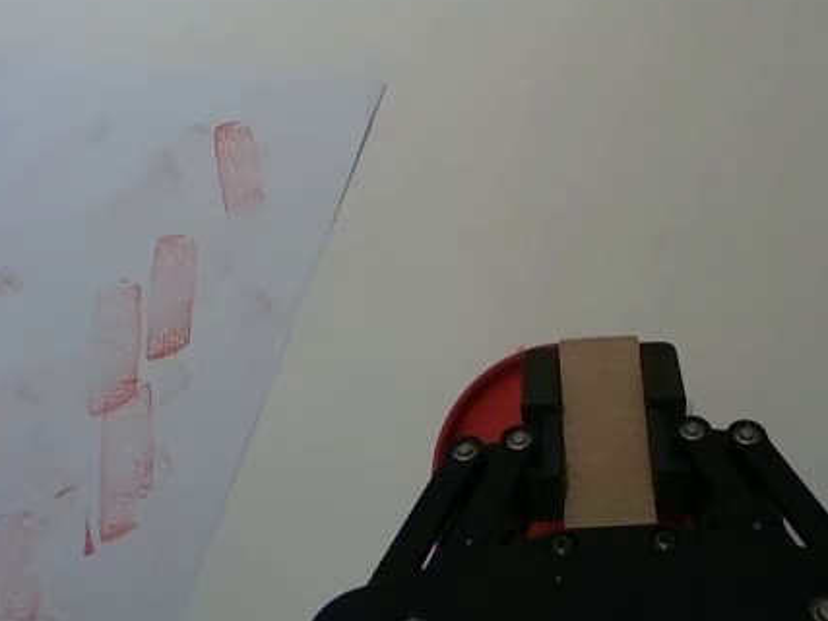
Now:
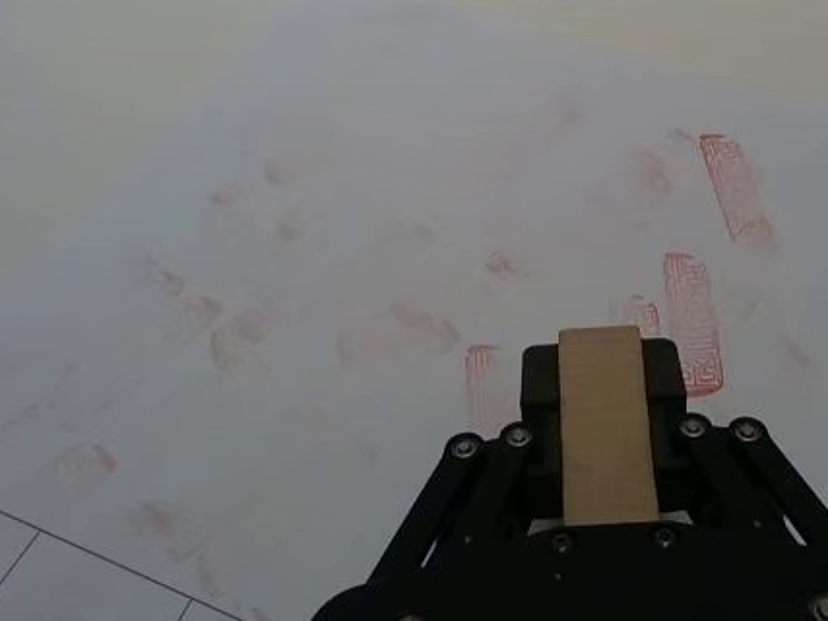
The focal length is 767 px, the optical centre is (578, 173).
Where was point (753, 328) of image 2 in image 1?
[227, 287]
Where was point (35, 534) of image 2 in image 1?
out of view
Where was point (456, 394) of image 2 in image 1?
out of view
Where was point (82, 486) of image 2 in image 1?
out of view
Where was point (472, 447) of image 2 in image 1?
on the gripper
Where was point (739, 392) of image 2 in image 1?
[203, 345]
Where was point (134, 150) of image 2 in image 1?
out of view
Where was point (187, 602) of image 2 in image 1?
out of view
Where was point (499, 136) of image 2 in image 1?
[24, 167]
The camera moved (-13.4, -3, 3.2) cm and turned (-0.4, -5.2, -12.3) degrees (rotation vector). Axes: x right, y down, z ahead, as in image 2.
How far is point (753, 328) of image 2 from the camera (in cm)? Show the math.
In image 1: (227, 287)
Lens distortion: small
Corrected for the turn = (227, 287) rotated by (0.4, 5.2, 12.3) degrees = (293, 210)
Parallax in x = 293 - 753 = -460 px
Pixels from centre = 293 - 578 = -285 px
Depth = (focal length × move right - pixels from centre × move ahead) / parallax = (767 × (-13.4) - (-285) × 3.2) / (-460) = (-10277.8 - (-912)) / (-460) = -9365.8 / (-460) = 20.4 cm
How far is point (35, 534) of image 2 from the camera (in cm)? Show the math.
In image 1: out of view, so can't triangulate
Estimated depth ≈ 16.6 cm
